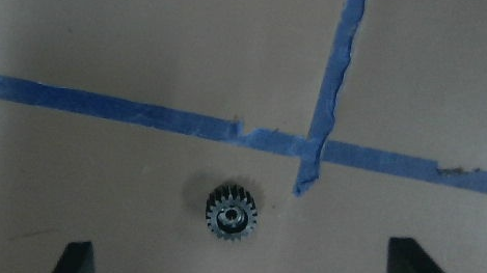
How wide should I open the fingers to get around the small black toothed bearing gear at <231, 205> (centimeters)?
2.2 cm

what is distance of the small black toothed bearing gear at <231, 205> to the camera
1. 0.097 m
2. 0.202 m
2

